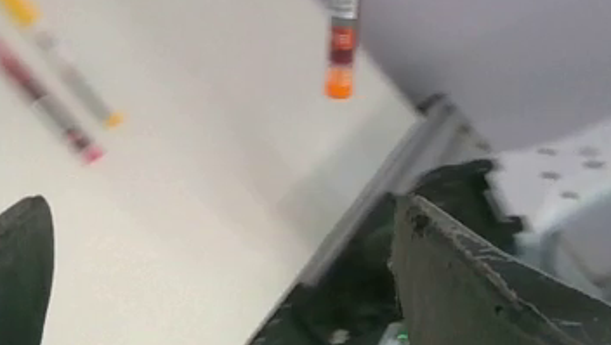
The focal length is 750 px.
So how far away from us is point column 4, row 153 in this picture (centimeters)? 47.7 cm
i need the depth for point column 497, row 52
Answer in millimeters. 840 mm
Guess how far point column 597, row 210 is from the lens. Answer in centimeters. 86.7 cm
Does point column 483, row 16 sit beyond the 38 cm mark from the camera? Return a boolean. true
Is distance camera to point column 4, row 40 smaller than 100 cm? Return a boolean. true
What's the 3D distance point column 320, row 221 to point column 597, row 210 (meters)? 0.378 m
